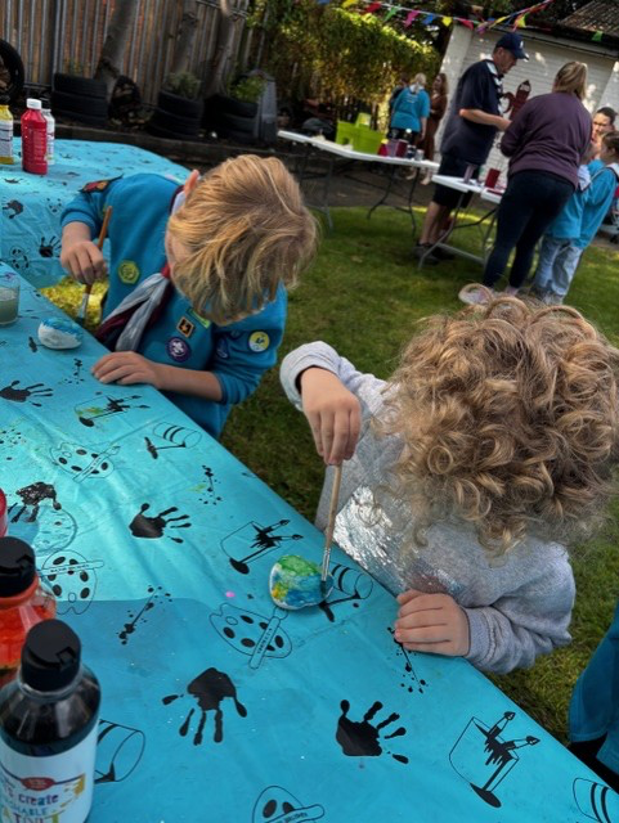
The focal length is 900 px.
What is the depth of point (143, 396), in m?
1.134
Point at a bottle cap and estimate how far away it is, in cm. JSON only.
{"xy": [50, 656], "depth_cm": 66.5}
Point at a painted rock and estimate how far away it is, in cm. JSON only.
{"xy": [297, 583], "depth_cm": 90.0}
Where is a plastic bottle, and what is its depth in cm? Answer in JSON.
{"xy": [34, 139], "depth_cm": 179.4}
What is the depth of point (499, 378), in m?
0.868
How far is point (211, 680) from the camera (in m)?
0.831
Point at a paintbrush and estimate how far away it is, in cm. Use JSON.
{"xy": [331, 526], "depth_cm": 92.5}
